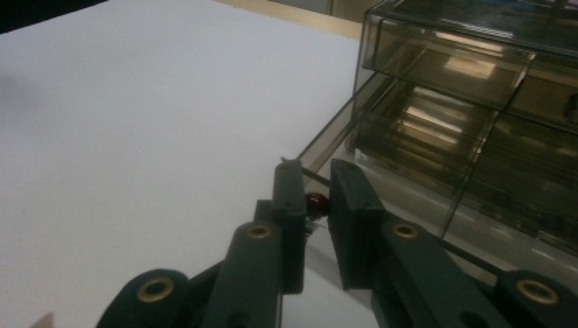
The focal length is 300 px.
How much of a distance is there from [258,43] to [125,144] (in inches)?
8.17

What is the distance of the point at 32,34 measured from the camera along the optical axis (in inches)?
15.79

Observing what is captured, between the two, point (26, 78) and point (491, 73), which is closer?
point (491, 73)

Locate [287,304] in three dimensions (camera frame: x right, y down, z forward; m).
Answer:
(-0.001, 0.074, 0.157)

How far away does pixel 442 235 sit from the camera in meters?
0.180

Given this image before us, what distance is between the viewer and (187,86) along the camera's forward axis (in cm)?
30.6

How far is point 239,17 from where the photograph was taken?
428 millimetres

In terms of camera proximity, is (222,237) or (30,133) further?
(30,133)

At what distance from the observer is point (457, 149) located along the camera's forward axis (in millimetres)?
176

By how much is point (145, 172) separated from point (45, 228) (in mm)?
69

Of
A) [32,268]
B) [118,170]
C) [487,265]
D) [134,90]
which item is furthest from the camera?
[134,90]

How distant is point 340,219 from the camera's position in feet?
0.277

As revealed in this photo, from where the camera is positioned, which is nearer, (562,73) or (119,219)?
(562,73)

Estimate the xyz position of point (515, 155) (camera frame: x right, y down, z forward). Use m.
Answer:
(0.122, -0.005, 0.158)

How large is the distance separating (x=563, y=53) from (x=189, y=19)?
43.1cm

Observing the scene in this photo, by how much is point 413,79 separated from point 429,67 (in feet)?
0.038

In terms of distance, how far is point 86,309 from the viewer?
15.8 centimetres

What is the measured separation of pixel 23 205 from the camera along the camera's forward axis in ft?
0.677

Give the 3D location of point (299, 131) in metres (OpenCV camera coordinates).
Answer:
(0.009, -0.027, 0.253)

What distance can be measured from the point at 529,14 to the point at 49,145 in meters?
0.345

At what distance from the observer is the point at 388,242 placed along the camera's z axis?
2.59 inches

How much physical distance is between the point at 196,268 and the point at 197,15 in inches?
15.50

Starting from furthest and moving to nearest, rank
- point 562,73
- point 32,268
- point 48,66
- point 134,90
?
1. point 48,66
2. point 134,90
3. point 32,268
4. point 562,73
